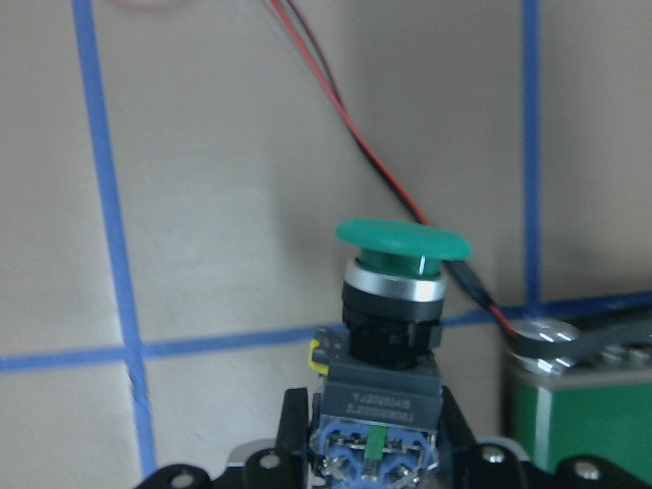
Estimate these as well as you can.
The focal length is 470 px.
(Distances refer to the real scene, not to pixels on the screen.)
1. Kindly provide the distance between the point at (75,278) and the point at (268,420).
13.9 centimetres.
2. The point at (386,177) — depth?
27.1 centimetres.
3. The point at (157,342) is less than 44 centimetres from camera, true?
Yes.
